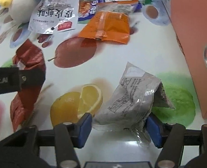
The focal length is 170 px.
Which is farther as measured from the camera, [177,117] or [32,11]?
[32,11]

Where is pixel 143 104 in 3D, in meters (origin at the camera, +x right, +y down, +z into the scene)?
(0.031, 0.016, 0.129)

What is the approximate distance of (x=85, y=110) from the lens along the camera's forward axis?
0.21 m

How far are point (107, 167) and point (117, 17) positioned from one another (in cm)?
27.0

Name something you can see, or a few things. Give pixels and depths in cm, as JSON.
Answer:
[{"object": "grey-silver snack packet", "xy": [130, 101], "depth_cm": 13.5}]

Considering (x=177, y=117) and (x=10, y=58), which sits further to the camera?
(x=10, y=58)

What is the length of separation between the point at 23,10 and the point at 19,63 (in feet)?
0.83

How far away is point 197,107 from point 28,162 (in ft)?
0.63

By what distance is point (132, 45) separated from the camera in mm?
270

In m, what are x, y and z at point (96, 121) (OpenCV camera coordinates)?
(-0.006, 0.033, 0.142)

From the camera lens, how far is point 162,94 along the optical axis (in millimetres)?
142

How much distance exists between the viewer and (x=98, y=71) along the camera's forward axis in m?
0.25

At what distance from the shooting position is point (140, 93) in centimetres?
13.5

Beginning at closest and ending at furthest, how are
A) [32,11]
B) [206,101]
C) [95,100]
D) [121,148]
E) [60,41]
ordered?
[206,101], [121,148], [95,100], [60,41], [32,11]

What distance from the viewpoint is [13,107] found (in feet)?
0.65

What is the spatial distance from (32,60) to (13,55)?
0.653ft

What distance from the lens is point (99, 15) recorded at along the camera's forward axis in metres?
0.30

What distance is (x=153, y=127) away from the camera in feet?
0.36
